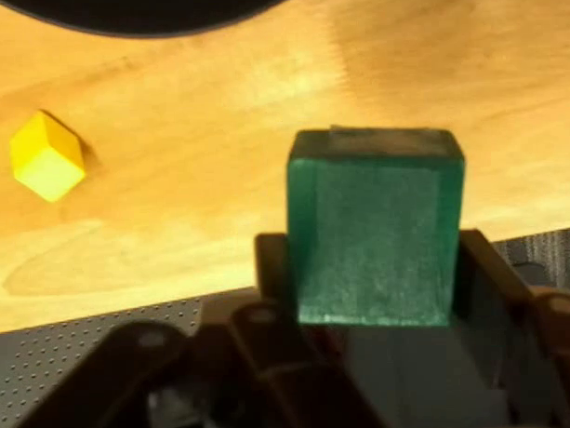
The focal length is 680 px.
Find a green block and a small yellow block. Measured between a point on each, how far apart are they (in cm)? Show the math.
Green block: pixel (375, 227), depth ~ 14.4 cm
Small yellow block: pixel (47, 158), depth ~ 30.0 cm
Offset across the image ~ 12.9 cm
Depth offset = 30.0 - 14.4 = 15.6 cm
Straight-line distance = sqrt(offset across the image**2 + depth offset**2) = sqrt(12.9**2 + 15.6**2) = 20.2 cm
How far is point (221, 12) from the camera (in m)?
0.217
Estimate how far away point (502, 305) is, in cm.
13.1
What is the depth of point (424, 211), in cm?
14.1
